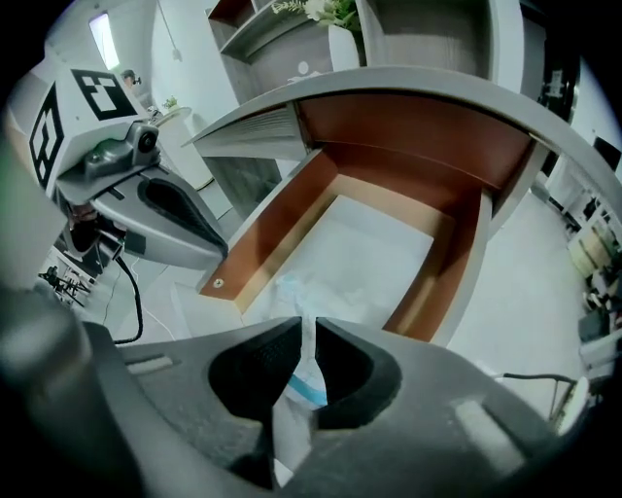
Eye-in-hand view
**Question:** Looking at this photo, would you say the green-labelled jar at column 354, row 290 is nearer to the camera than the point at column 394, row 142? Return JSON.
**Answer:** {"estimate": null}

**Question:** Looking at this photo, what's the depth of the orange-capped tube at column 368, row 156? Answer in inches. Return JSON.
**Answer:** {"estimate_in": null}

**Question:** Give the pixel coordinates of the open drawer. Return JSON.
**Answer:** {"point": [282, 219]}

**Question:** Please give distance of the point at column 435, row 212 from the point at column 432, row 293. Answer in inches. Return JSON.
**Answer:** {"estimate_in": 3.7}

